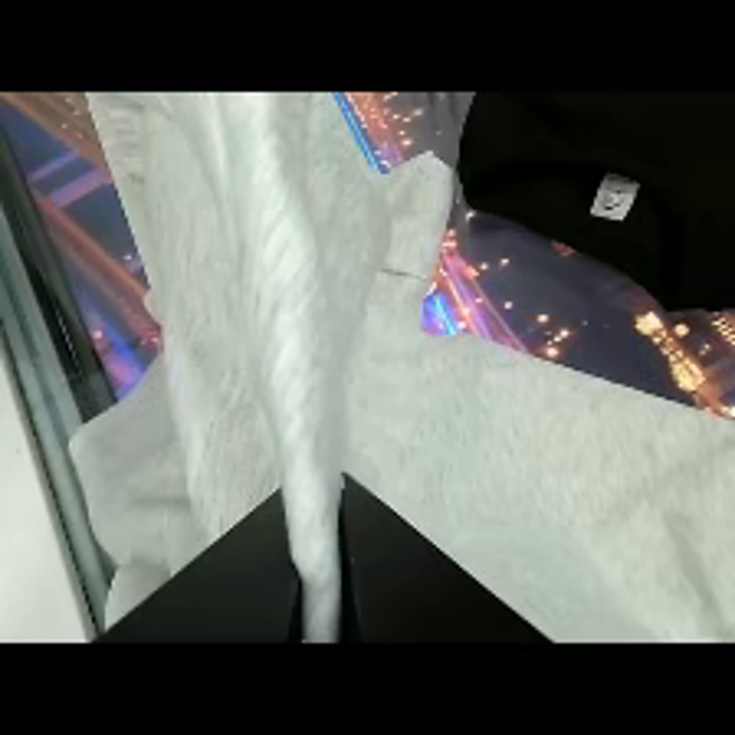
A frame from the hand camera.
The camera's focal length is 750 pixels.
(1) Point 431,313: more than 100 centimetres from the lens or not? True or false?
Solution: false
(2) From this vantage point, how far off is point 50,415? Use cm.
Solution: Around 61.6 centimetres.
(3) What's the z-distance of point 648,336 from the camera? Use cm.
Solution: I'd say 49.3 centimetres.
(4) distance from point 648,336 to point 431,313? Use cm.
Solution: My estimate is 14.7 centimetres.
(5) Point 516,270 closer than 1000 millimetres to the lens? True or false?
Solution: true
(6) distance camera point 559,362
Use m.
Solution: 0.501 metres.
